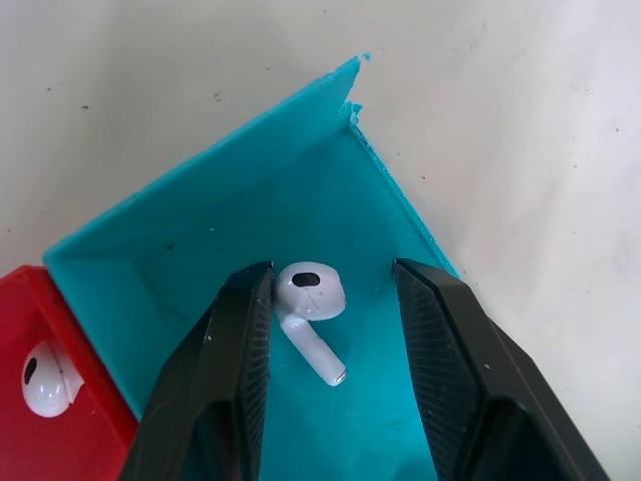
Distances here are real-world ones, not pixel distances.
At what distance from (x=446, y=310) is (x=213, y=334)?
4.0 cm

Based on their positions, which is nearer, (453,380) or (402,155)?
(453,380)

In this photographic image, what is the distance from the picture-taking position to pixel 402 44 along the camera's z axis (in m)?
0.112

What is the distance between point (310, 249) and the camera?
0.343 ft

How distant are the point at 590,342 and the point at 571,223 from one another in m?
0.034

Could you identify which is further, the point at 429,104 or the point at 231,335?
the point at 429,104

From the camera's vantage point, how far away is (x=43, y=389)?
3.50 inches

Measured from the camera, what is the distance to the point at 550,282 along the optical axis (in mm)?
112

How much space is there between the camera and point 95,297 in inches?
3.18

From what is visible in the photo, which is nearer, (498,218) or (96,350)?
(96,350)

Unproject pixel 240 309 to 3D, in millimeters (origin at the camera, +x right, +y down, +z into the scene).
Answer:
(-13, 13, 73)

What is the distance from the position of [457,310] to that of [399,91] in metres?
0.068

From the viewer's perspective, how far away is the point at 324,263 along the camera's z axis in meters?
0.104

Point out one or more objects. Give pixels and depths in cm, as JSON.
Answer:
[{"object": "blue tray", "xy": [201, 220], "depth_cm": 10.4}]

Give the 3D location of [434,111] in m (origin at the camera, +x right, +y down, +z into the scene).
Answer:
(0.034, -0.037, 0.111)

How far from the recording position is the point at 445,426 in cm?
6.8

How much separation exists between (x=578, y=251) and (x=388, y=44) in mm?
81

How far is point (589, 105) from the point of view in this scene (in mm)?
115
